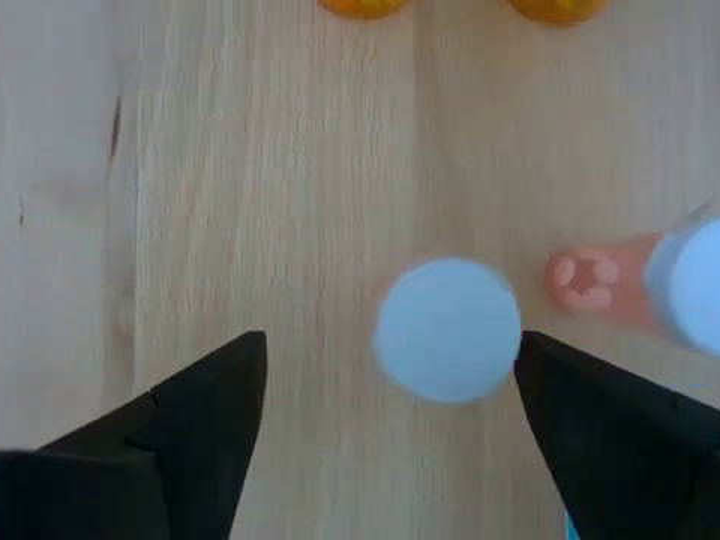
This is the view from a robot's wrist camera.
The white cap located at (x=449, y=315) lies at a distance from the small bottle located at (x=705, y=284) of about 4.8 centimetres.
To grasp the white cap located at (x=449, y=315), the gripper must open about 2.6 centimetres.
